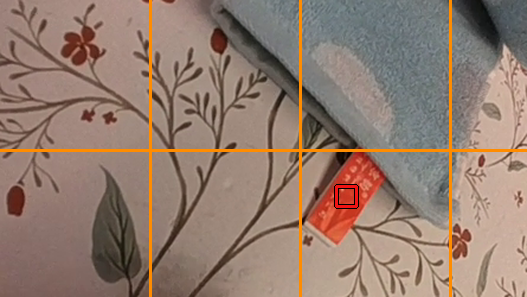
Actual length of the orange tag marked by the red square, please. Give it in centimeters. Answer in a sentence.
It measures roughly 3.4 centimeters.

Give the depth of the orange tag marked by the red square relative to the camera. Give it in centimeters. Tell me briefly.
Around 14.1 centimeters.

